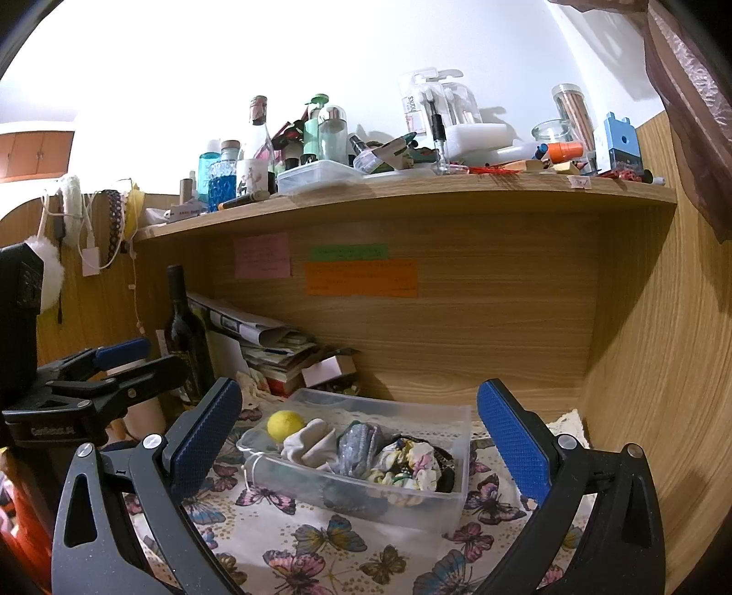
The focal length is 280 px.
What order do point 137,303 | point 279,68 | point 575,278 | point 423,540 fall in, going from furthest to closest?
point 279,68 > point 137,303 > point 575,278 > point 423,540

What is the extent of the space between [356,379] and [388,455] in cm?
22.7

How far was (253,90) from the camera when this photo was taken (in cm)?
49.8

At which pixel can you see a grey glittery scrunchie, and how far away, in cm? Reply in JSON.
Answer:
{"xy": [358, 446], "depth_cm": 29.5}

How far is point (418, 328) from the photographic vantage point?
0.476m

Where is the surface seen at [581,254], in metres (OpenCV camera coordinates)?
(0.359, -0.079, 0.347)

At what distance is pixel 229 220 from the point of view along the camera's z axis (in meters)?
0.297

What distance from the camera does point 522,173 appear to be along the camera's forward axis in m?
0.186

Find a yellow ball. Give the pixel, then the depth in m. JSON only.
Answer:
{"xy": [284, 424], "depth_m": 0.323}

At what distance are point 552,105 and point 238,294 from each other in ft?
2.458

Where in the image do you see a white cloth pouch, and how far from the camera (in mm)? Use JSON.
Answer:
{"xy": [307, 441], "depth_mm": 297}

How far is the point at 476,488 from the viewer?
0.274 metres

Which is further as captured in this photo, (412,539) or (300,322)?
(300,322)

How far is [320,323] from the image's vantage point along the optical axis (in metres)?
0.539

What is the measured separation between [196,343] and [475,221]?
483 mm

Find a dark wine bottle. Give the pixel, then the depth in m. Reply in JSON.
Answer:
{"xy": [185, 330], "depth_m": 0.387}

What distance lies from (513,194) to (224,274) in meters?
0.593

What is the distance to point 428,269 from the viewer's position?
1.472ft

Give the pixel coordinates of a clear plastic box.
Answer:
(462, 476)

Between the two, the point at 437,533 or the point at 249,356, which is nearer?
the point at 437,533

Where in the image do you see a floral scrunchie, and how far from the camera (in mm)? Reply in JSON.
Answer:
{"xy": [405, 462], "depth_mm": 286}

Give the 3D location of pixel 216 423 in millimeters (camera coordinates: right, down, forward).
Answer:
(-48, 40, 80)

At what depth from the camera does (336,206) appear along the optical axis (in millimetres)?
278
